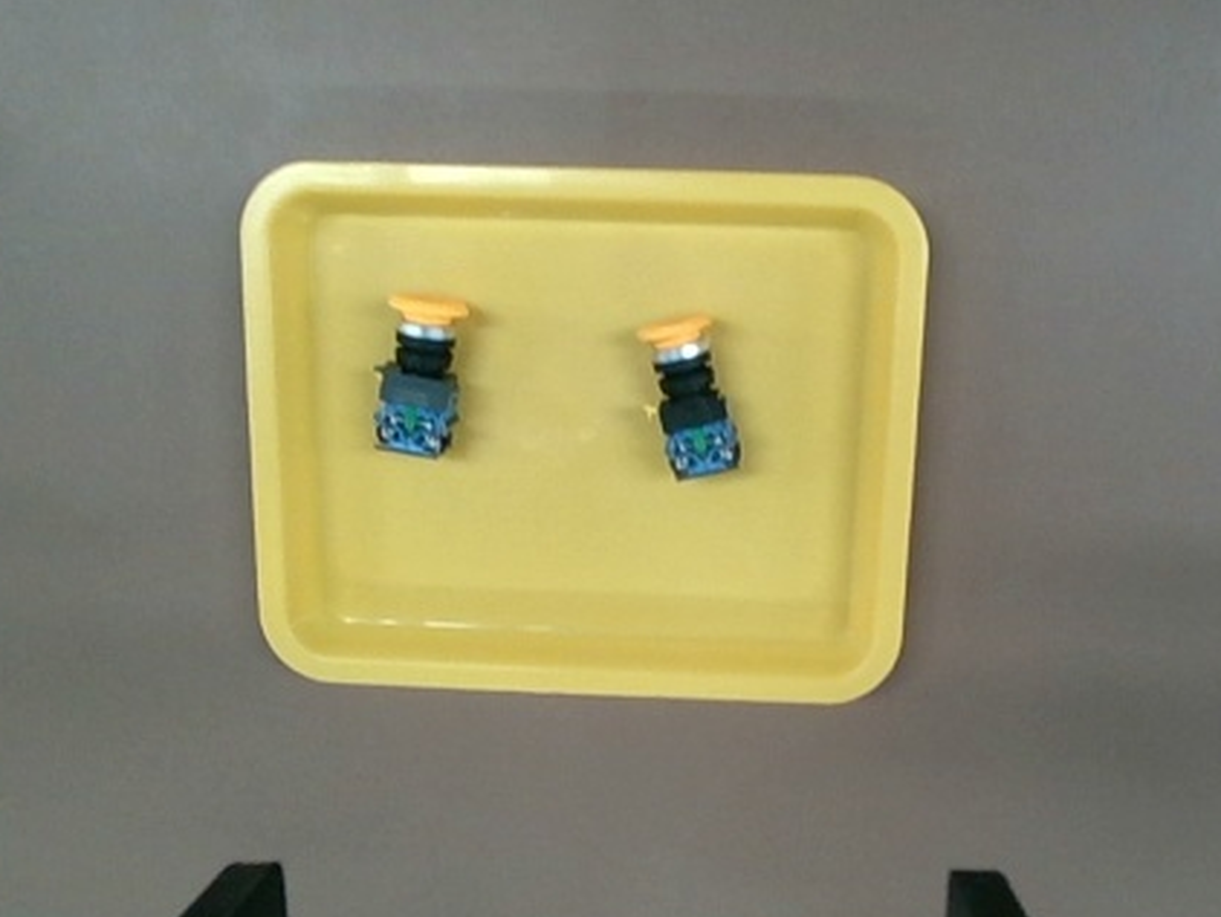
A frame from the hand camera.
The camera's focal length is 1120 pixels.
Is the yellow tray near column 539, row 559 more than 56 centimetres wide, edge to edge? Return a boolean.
false

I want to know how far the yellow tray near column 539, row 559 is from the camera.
approx. 599 millimetres

